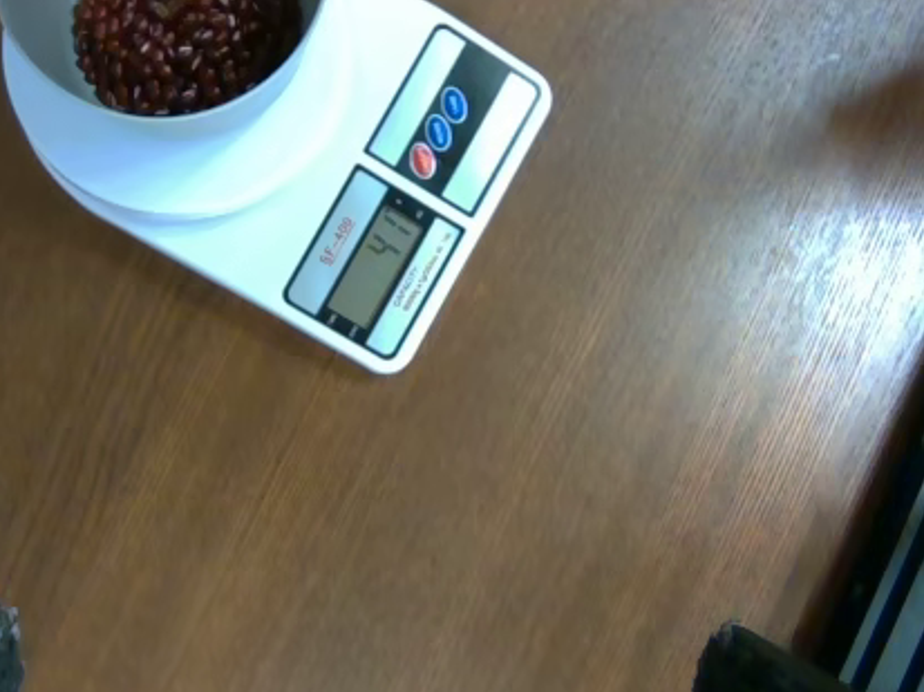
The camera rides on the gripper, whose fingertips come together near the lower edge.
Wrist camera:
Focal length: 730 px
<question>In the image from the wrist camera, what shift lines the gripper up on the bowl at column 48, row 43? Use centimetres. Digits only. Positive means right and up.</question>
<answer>-12.2, +7.4</answer>
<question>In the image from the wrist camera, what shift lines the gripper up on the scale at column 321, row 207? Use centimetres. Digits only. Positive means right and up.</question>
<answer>-2.1, +1.0</answer>
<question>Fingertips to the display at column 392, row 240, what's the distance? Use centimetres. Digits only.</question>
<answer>24.6</answer>
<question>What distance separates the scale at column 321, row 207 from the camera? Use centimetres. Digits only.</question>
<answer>31.4</answer>
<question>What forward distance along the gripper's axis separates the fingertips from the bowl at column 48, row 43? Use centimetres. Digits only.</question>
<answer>23.4</answer>
